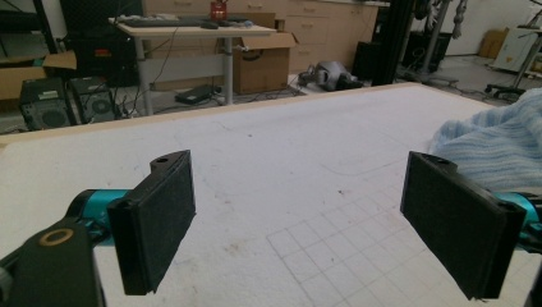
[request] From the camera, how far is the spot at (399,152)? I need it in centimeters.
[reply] approximately 36.9 cm
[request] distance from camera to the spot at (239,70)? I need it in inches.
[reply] approximately 91.7 in
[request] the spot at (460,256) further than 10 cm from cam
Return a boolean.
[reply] false
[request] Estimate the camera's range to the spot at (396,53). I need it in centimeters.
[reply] approximately 156.7 cm
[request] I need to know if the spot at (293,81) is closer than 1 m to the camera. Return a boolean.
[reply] false
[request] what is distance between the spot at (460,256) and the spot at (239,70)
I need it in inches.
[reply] approximately 94.0 in
